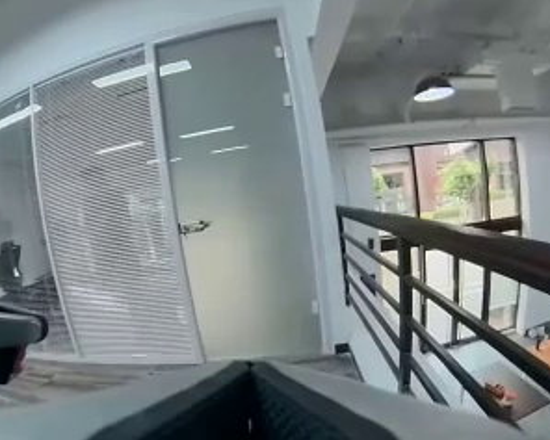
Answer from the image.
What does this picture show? It shows an indoor upper-level area with a closed frosted glass door, a glass partition with blinds, and a dark railing overlooking a space with tall windows.
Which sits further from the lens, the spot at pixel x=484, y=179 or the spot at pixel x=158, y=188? The spot at pixel x=484, y=179.
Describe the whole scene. A closed frosted glass door stands in the middle, with a glass partition covered by striped blinds to its left. On the right, a dark railing overlooks a lower area with a table, and tall dark-framed windows show trees and a building outside. Dark parts of what looks like equipment are visible along the bottom and left edges.
